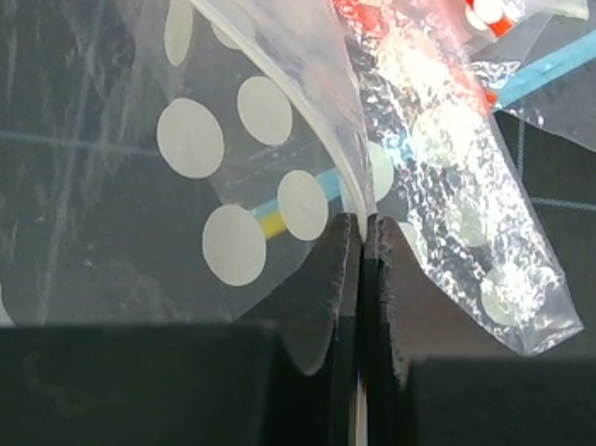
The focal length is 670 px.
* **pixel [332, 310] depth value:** 9.4 centimetres
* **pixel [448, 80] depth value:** 31.0 centimetres
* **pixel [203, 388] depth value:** 4.0 centimetres
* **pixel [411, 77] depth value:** 31.1 centimetres
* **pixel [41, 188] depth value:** 30.2 centimetres
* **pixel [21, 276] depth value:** 29.9 centimetres
